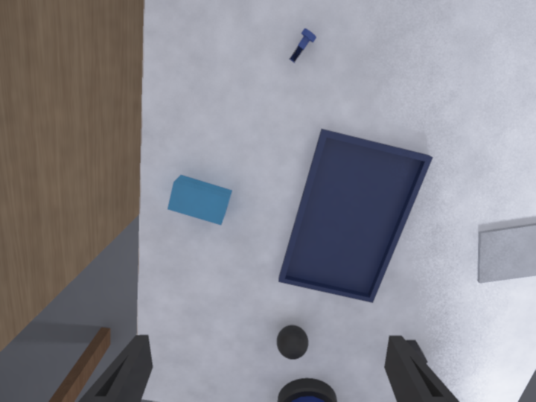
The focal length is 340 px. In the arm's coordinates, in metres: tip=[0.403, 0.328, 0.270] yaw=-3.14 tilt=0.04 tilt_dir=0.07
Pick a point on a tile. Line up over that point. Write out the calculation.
Tile: pixel (507, 253)
Spot straight below the gripper: (276, 163)
Error right in the picture ≈ 0.284 m
Error up in the picture ≈ -0.107 m
Picture right, in the arm's axes = (cos(yaw), sin(yaw)) = (cos(-3.14), sin(-3.14)) = (-1.000, -0.002)
Picture up, in the arm's axes = (-sin(yaw), cos(yaw)) = (0.002, -1.000)
Move = error right × picture right + error up × picture up = 0.284 × (-1.000, -0.002) + (-0.107) × (0.002, -1.000) = (-0.284, 0.106) m
Target = tip + move = (0.403, 0.328) + (-0.284, 0.106) = (0.119, 0.434) m
Distance to move = √((-0.284)² + 0.106²) = 0.303 m
Already lined up (within 0.02 m)? 0.303 ≥ 0.02, so no
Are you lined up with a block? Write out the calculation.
Block: pixel (199, 199)
Spot straight below the gripper: (276, 163)
Error right in the picture ≈ -0.085 m
Error up in the picture ≈ -0.035 m
Picture right, in the arm's axes = (cos(yaw), sin(yaw)) = (cos(-3.14), sin(-3.14)) = (-1.000, -0.002)
Picture up, in the arm's axes = (-sin(yaw), cos(yaw)) = (0.002, -1.000)
Move = error right × picture right + error up × picture up = -0.085 × (-1.000, -0.002) + (-0.035) × (0.002, -1.000) = (0.085, 0.035) m
Target = tip + move = (0.403, 0.328) + (0.085, 0.035) = (0.488, 0.363) m
Distance to move = √(0.085² + 0.035²) = 0.092 m
Lined up (within 0.02 m)? 0.092 ≥ 0.02, so no
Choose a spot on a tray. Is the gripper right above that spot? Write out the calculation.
Tray: pixel (351, 215)
Spot straight below the gripper: (276, 163)
Error right in the picture ≈ 0.091 m
Error up in the picture ≈ -0.061 m
Picture right, in the arm's axes = (cos(yaw), sin(yaw)) = (cos(-3.14), sin(-3.14)) = (-1.000, -0.002)
Picture up, in the arm's axes = (-sin(yaw), cos(yaw)) = (0.002, -1.000)
Move = error right × picture right + error up × picture up = 0.091 × (-1.000, -0.002) + (-0.061) × (0.002, -1.000) = (-0.091, 0.061) m
Target = tip + move = (0.403, 0.328) + (-0.091, 0.061) = (0.312, 0.389) m
Distance to move = √((-0.091)² + 0.061²) = 0.110 m
Lined up (within 0.02 m)? 0.110 ≥ 0.02, so no
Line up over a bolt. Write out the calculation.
Bolt: pixel (303, 44)
Spot straight below the gripper: (276, 163)
Error right in the picture ≈ 0.025 m
Error up in the picture ≈ 0.126 m
Picture right, in the arm's axes = (cos(yaw), sin(yaw)) = (cos(-3.14), sin(-3.14)) = (-1.000, -0.002)
Picture up, in the arm's axes = (-sin(yaw), cos(yaw)) = (0.002, -1.000)
Move = error right × picture right + error up × picture up = 0.025 × (-1.000, -0.002) + 0.126 × (0.002, -1.000) = (-0.025, -0.126) m
Target = tip + move = (0.403, 0.328) + (-0.025, -0.126) = (0.378, 0.202) m
Distance to move = √((-0.025)² + (-0.126)²) = 0.128 m
Already lined up (within 0.02 m)? 0.128 ≥ 0.02, so no
